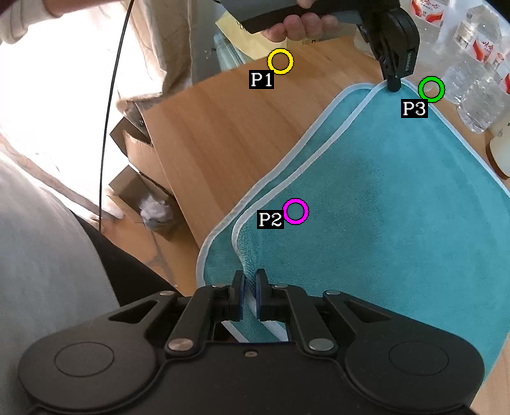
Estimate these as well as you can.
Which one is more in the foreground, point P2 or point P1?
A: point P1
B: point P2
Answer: B
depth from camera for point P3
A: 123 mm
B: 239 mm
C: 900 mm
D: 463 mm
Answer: B
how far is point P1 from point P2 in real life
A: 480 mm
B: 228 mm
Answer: B
